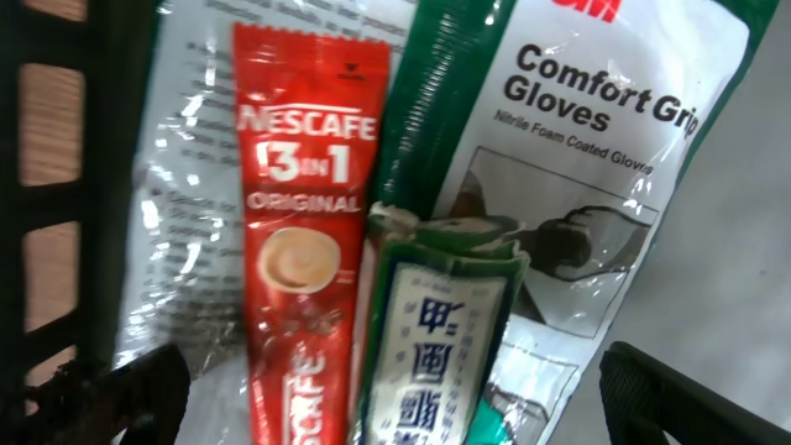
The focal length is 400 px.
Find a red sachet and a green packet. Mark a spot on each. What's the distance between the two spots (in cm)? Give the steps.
Red sachet: at (312, 78), depth: about 8.7 cm
Green packet: at (451, 263), depth: about 7.9 cm
Offset in the image plane: about 4.9 cm
Depth offset = 8.7 - 7.9 = 0.8 cm
Distance = sqrt(offset in the image plane^2 + depth offset^2) = sqrt(4.9^2 + 0.8^2) = 5.0 cm
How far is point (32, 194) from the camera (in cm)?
8.8
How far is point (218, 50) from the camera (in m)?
0.086
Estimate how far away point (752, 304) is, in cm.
11.7
